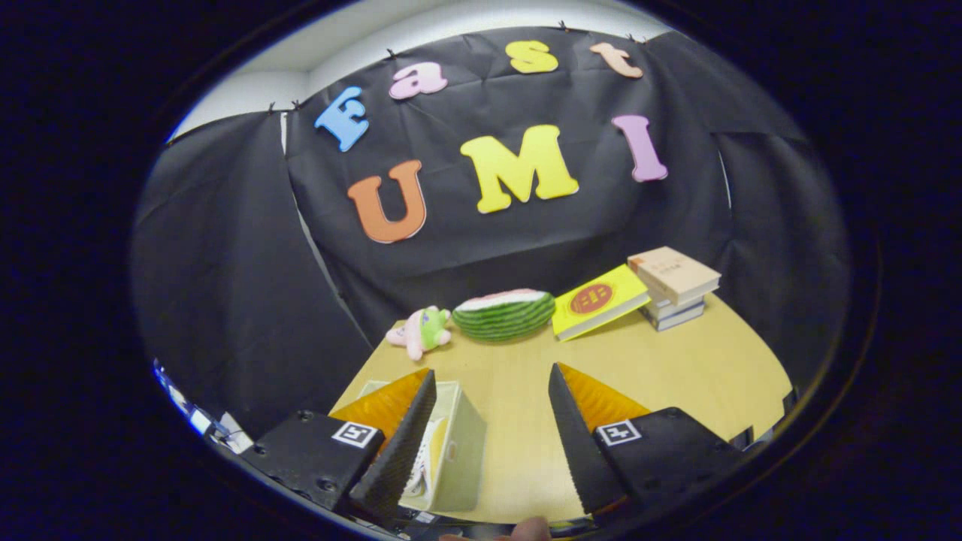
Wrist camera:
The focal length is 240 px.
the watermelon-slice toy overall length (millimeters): 278
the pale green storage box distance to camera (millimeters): 256
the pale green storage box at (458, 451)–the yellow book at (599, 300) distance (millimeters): 528
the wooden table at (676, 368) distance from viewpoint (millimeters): 366
